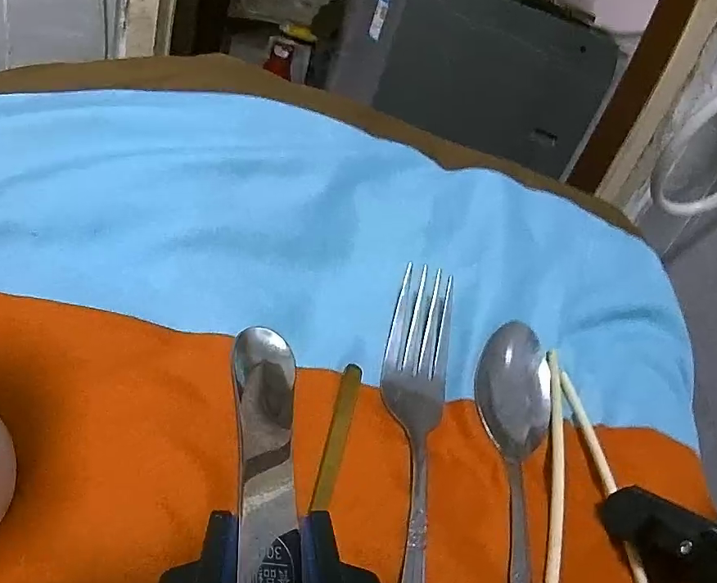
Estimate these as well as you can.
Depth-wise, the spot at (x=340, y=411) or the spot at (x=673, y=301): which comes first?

the spot at (x=340, y=411)

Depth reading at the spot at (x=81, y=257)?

around 0.160 m

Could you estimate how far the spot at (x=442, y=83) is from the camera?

around 0.941 m

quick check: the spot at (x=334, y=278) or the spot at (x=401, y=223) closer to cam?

the spot at (x=334, y=278)

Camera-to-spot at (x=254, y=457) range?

around 0.130 m

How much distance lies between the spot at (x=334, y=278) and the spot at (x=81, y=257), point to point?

around 0.096 m

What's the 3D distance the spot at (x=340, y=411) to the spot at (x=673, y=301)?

around 0.252 m

